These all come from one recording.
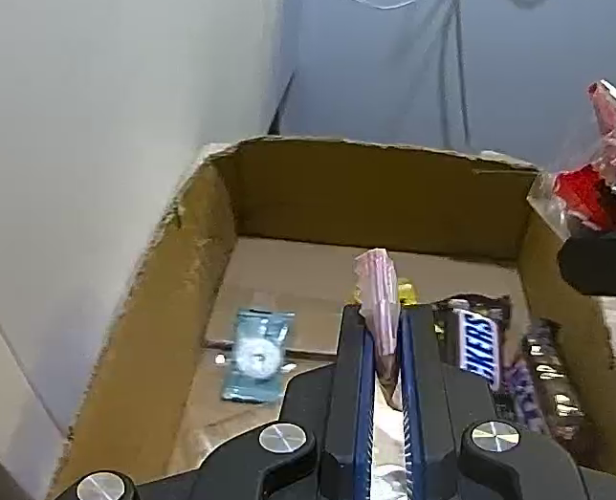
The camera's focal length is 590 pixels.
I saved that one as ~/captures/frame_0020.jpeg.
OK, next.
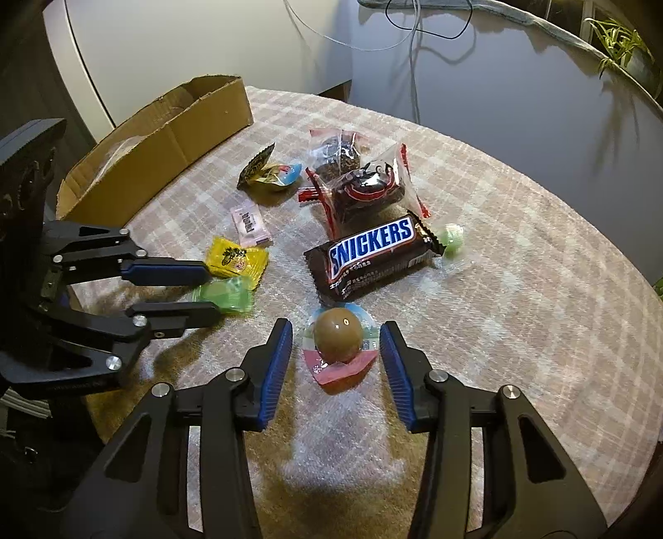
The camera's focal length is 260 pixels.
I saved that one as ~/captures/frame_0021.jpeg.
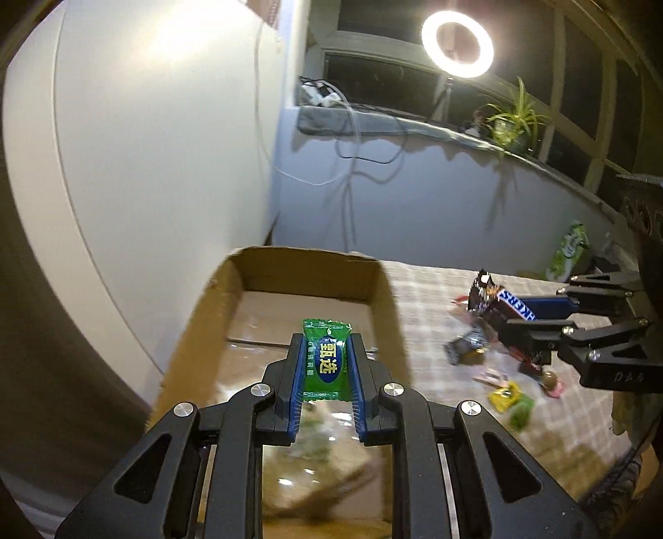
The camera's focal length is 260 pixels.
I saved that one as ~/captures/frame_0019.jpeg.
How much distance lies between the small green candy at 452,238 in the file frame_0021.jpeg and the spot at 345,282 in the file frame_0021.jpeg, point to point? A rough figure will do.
74 millimetres
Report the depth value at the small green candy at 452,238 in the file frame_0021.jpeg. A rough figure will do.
148 millimetres
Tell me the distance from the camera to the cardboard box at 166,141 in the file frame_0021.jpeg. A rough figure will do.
192 millimetres
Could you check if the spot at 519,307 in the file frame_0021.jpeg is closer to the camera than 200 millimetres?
Yes
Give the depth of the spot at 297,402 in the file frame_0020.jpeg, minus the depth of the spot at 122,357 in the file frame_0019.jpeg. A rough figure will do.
-37 millimetres
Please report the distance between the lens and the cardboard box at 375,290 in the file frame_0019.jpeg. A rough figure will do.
283 millimetres
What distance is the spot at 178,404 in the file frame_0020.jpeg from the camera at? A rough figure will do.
237 millimetres
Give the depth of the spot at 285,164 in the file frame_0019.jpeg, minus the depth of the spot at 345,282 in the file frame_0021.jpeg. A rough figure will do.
534 millimetres
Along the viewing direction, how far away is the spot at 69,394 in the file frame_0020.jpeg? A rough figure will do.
254 millimetres
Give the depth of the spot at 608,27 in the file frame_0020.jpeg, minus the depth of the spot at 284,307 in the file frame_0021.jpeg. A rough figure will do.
504 millimetres
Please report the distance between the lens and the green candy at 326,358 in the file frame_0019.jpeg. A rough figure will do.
111 millimetres
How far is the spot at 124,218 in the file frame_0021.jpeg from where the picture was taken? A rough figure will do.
197 millimetres
